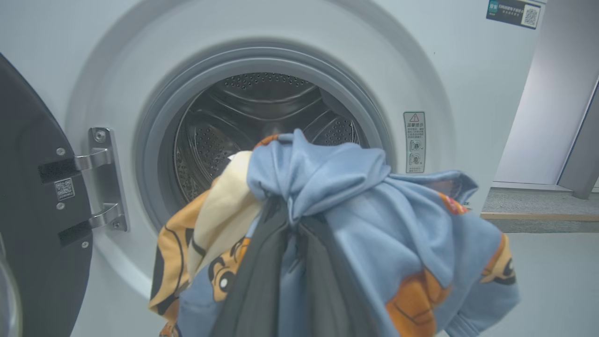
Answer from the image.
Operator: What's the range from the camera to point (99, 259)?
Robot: Approx. 302 mm.
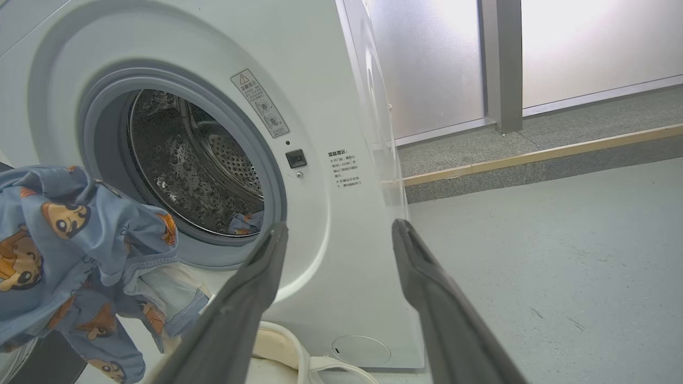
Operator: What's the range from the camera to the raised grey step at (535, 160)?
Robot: Approx. 918 mm.
